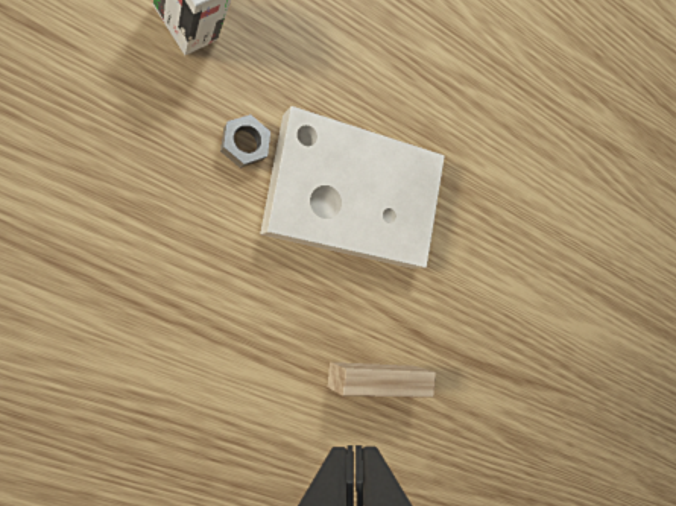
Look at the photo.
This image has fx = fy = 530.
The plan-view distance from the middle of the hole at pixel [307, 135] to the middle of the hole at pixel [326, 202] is 5cm.
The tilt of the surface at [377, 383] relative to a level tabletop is 0°.
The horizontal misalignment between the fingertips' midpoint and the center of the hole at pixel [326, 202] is 13cm.
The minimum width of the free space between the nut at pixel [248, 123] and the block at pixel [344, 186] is 1cm.
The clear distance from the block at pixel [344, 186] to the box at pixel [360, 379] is 8cm.
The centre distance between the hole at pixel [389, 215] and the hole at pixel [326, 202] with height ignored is 5cm.
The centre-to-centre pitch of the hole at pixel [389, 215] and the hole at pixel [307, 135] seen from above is 9cm.
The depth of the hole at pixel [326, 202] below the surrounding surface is 1cm.
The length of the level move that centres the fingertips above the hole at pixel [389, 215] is 16cm.
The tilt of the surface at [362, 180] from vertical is 90°.
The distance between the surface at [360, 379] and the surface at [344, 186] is 15cm.
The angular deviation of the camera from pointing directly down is 21°.
